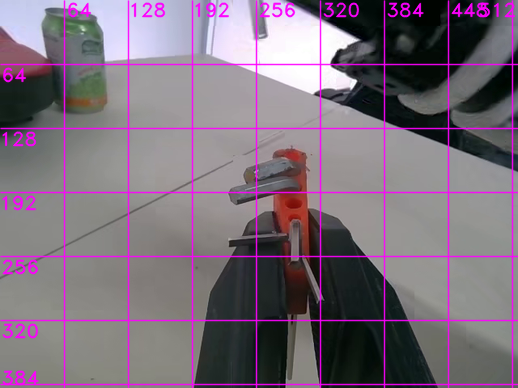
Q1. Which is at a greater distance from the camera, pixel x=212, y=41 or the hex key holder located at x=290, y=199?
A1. Pixel x=212, y=41

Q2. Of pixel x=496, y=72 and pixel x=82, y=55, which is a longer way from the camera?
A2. Pixel x=82, y=55

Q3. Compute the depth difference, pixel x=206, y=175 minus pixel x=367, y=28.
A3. About 206 mm

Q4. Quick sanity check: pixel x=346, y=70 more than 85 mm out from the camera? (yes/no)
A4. Yes

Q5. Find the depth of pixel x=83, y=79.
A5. About 390 mm

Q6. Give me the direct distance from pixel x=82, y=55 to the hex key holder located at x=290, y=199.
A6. About 401 mm

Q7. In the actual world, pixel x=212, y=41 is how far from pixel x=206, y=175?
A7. About 845 mm

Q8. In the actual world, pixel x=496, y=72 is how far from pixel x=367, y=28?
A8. About 57 mm

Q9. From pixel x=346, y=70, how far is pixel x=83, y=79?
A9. About 357 mm

